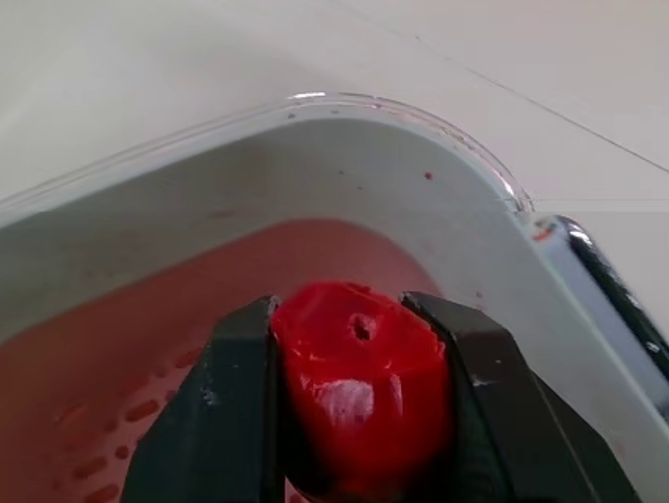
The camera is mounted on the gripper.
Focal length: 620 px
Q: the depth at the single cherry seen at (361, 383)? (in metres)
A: I'd say 0.07 m.
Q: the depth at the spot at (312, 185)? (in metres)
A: I'd say 0.14 m.
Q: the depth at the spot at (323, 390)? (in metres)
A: I'd say 0.07 m.
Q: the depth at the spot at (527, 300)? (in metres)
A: I'd say 0.13 m.
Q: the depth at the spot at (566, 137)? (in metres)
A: I'd say 0.23 m.
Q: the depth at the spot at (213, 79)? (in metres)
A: I'd say 0.22 m.
